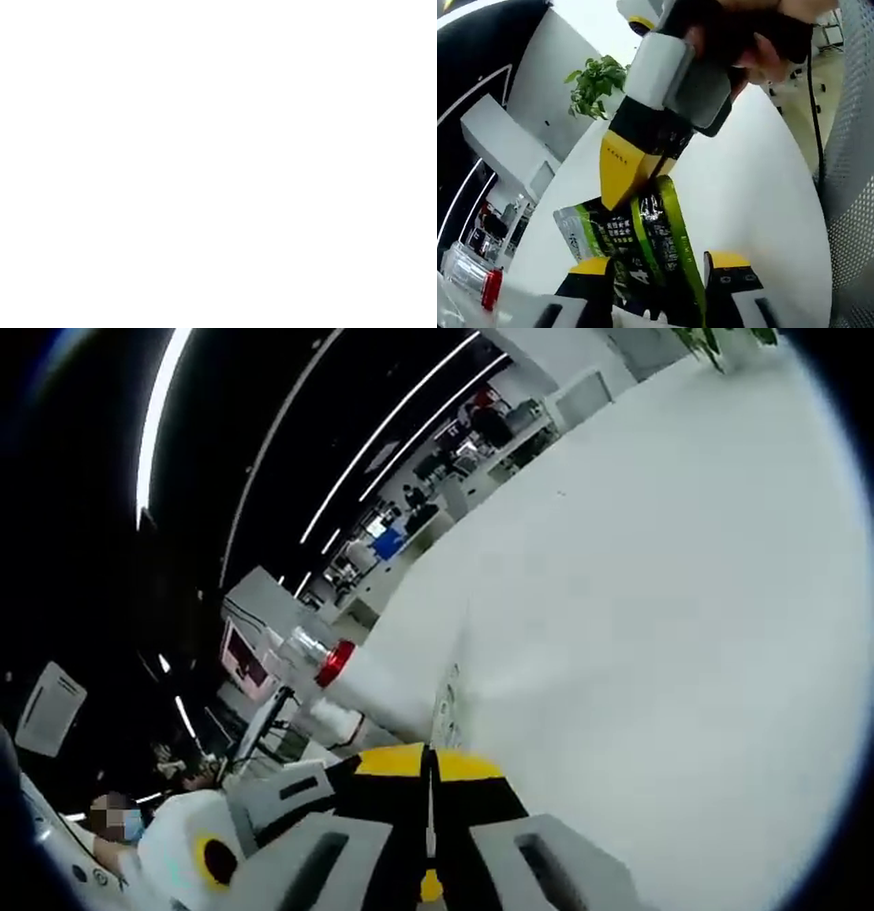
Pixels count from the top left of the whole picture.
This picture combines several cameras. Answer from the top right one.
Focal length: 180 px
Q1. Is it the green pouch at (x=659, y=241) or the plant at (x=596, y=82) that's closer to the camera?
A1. The green pouch.

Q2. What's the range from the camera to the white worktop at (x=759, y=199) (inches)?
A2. Approx. 4.9 in.

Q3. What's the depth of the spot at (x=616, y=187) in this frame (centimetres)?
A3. Approx. 9.1 cm.

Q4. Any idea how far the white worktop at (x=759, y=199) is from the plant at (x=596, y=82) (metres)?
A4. Approx. 0.794 m.

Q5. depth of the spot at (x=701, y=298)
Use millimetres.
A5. Approx. 81 mm.

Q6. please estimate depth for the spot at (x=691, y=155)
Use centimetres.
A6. Approx. 22.7 cm.

